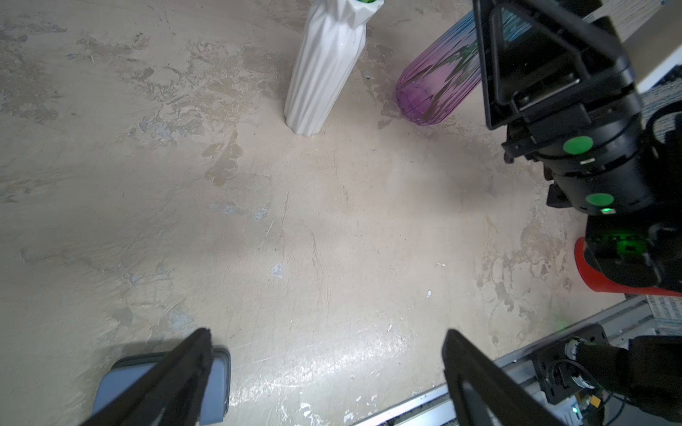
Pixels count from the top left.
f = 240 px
Give me the in-plane correction for aiming the gripper at the white vase at (x=332, y=45). I need it in cm.
0.3 centimeters to the right, 11.3 centimeters up
Given the gripper's current pointing direction, how far ahead of the fingertips is the white vase at (x=332, y=45), in cm?
19.5 centimeters
